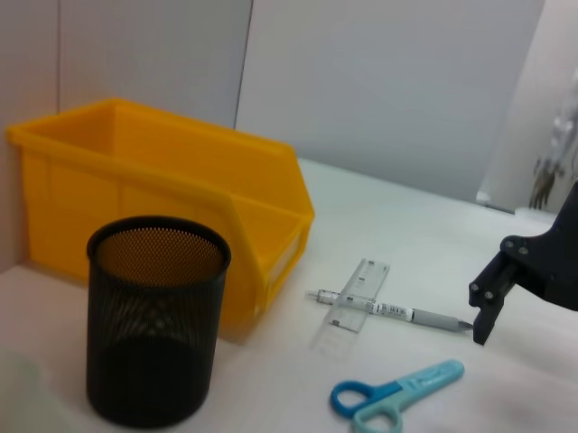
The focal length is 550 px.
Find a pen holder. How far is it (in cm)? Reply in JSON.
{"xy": [158, 325], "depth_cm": 30.6}
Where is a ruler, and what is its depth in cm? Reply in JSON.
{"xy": [357, 293], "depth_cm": 49.9}
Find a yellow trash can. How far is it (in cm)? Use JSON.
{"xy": [181, 198], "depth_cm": 38.9}
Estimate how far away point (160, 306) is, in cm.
29.9
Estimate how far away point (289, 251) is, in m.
0.462
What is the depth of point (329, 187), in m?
0.756
